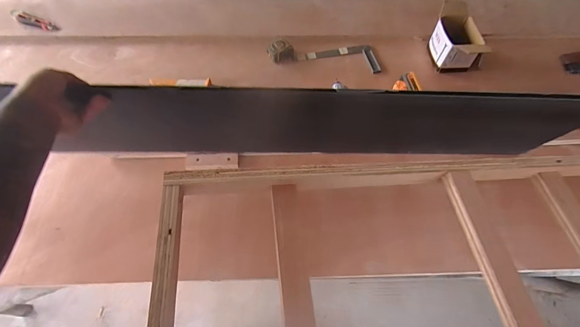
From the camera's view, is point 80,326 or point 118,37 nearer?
point 118,37

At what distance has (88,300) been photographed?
4.447ft

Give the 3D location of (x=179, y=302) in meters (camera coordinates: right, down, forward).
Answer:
(-0.510, 0.643, 1.409)

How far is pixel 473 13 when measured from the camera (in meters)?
1.069

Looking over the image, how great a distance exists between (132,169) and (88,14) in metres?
0.669

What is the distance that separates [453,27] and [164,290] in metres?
1.035

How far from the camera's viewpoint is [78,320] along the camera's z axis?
1337 mm

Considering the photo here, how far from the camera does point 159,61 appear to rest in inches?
36.99

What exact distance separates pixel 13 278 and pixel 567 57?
1580 millimetres

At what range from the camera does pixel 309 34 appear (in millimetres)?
1014

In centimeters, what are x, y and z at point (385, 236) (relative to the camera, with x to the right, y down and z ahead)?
(20.4, 15.6, 65.0)

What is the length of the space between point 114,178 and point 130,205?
0.072 metres

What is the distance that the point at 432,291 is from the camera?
1.254 metres

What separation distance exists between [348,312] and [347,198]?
0.836 m

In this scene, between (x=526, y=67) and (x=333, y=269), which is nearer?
(x=333, y=269)

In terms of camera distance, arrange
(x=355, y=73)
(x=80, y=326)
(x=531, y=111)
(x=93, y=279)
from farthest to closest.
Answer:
(x=80, y=326)
(x=355, y=73)
(x=93, y=279)
(x=531, y=111)

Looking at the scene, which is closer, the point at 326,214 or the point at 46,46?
the point at 326,214

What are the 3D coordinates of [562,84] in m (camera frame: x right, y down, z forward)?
(0.847, -0.245, 0.949)

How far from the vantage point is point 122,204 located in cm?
71.4

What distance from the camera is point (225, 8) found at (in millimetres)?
1038

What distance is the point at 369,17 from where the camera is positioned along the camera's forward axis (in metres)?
1.082

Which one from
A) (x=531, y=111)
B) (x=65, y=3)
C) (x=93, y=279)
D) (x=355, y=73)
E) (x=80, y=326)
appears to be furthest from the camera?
(x=80, y=326)

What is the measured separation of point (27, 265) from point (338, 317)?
3.548ft
